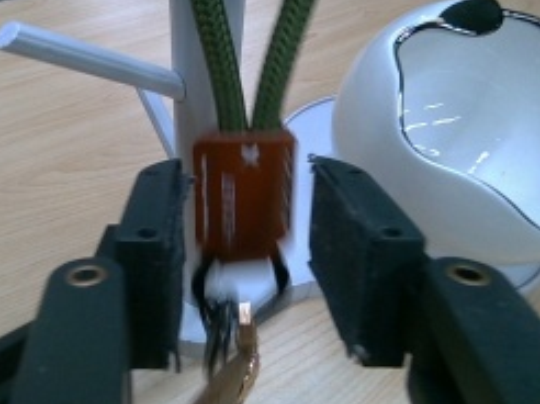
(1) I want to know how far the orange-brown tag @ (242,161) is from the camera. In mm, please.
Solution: 99 millimeters
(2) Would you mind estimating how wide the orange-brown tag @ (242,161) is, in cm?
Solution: 2.0 centimeters
